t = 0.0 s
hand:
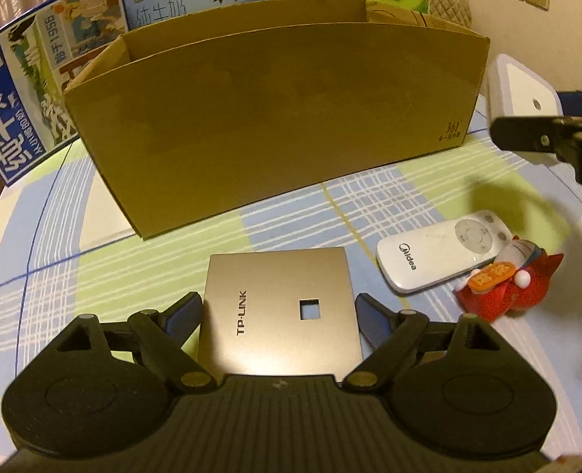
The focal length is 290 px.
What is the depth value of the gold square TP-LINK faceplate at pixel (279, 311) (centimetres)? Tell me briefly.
About 14.9 centimetres from the camera.

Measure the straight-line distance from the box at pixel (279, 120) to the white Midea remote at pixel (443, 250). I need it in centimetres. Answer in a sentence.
I get 13.3 centimetres.

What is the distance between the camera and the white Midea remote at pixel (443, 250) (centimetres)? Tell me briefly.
Looks like 16.4 centimetres.

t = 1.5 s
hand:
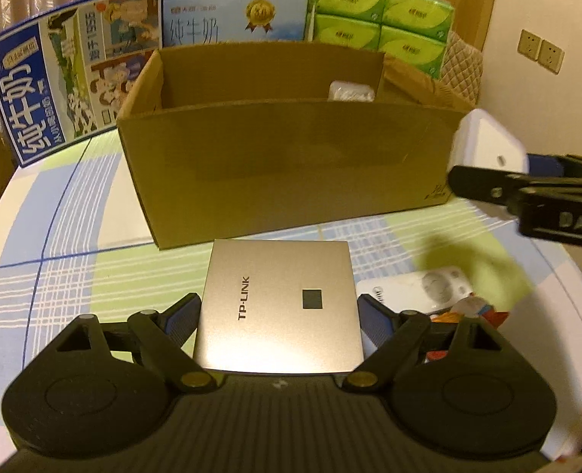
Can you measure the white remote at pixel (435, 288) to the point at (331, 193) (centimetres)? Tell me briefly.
About 12.3 centimetres apart.

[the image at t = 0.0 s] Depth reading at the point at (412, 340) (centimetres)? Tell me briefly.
7.9 centimetres from the camera.

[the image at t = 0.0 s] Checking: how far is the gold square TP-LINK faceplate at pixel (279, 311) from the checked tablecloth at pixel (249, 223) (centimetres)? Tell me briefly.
approx 8.0 centimetres

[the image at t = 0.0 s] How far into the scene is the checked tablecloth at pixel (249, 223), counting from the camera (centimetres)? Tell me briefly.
20.6 centimetres, roughly.

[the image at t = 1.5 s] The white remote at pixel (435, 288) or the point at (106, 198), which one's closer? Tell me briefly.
Closer: the white remote at pixel (435, 288)

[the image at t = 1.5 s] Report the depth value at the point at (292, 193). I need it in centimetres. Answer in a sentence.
The camera is 23.1 centimetres from the point at (292, 193).

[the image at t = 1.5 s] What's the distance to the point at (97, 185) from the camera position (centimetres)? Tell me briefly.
28.1 centimetres.

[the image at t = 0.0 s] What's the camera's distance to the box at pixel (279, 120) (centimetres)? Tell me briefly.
16.8 centimetres, roughly.

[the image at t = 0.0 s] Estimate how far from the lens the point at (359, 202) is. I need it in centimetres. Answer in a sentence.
It's about 21.6 centimetres away.

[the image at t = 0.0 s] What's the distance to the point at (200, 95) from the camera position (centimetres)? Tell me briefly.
Around 13.5 centimetres.

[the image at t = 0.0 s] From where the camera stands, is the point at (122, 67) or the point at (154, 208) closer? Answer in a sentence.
I'd say the point at (122, 67).

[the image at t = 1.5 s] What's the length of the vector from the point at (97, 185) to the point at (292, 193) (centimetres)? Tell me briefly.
roughly 24.1 centimetres

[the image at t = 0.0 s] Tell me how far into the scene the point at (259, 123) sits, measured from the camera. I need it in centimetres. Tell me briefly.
16.4 centimetres or so.

